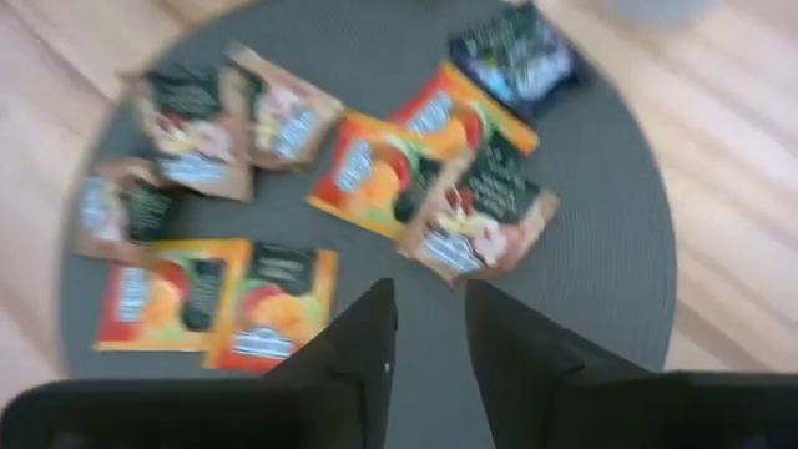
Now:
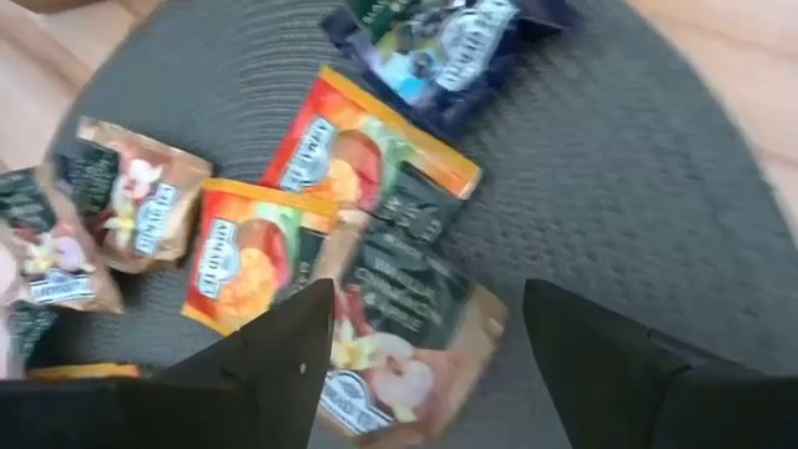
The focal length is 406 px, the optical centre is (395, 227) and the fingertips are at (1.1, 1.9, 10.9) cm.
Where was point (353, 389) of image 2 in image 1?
[460, 246]
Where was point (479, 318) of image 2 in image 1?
[540, 207]
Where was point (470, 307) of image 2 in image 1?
[536, 201]
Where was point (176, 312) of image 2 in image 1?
[300, 203]
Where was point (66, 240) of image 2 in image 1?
[221, 131]
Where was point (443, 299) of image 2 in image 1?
[520, 197]
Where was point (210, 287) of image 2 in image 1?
[346, 182]
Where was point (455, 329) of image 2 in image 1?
[525, 214]
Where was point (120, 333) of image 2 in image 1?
[236, 216]
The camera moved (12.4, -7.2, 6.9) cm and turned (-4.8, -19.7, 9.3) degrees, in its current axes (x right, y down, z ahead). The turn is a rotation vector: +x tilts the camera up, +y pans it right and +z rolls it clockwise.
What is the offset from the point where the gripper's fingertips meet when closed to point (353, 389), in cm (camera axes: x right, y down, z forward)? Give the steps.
In image 1: (460, 246)
Lens distortion: small
With the camera's turn undone = (460, 246) rotated by (4.8, 19.7, -9.3) degrees = (617, 187)
Parallax in x = 617 - 353 = 264 px
Pixels from centre = 617 - 395 = 222 px
Depth = (focal length * move right - pixels from centre * move ahead) / parallax = (406 * 12.4 - 222 * 6.9) / 264 = (5034.4 - 1531.8) / 264 = 3502.6 / 264 = 13.3 cm
Right of the camera = (x - centre x) * depth / focal length = (353 - 395) * 13.3 / 406 = -1.4 cm
Down from the camera = (y - centre y) * depth / focal length = (389 - 227) * 13.3 / 406 = 5.3 cm
Offset = (right, down, depth) - fingertips = (-1.4, 5.3, 13.3) - (1.1, 1.9, 10.9) = (-2.5, 3.4, 2.4) cm
Between the fingers? no
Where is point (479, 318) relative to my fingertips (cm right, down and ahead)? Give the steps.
In image 1: (540, 207)
Lens distortion: small
With the camera's turn undone = (540, 207) rotated by (4.8, 19.7, -9.3) degrees = (720, 123)
Parallax in x = 720 - 479 = 241 px
Pixels from centre = 720 - 395 = 325 px
Depth = (focal length * move right - pixels from centre * move ahead) / parallax = (406 * 12.4 - 325 * 6.9) / 241 = (5034.4 - 2242.5) / 241 = 2791.9 / 241 = 11.6 cm
Right of the camera = (x - centre x) * depth / focal length = (479 - 395) * 11.6 / 406 = 2.4 cm
Down from the camera = (y - centre y) * depth / focal length = (318 - 227) * 11.6 / 406 = 2.6 cm
Offset = (right, down, depth) - fingertips = (2.4, 2.6, 11.6) - (1.1, 1.9, 10.9) = (1.3, 0.7, 0.7) cm
Between the fingers? yes
